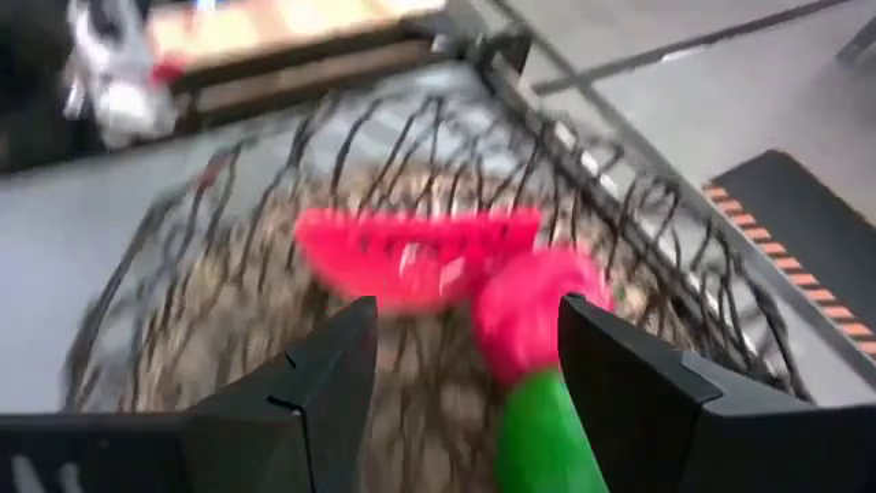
What would you say the width of the watermelon slice at pixel (405,259) is?
Options: 10.8 centimeters | 5.5 centimeters | 15.2 centimeters | 7.7 centimeters
-> 5.5 centimeters
How much distance separates the camera from the green fruit?
Options: 75.4 centimeters | 19.5 centimeters | 38.3 centimeters
-> 19.5 centimeters
How far off is the watermelon slice at pixel (405,259) from whoever took this picture?
Options: 48.0 centimeters | 24.9 centimeters
-> 24.9 centimeters
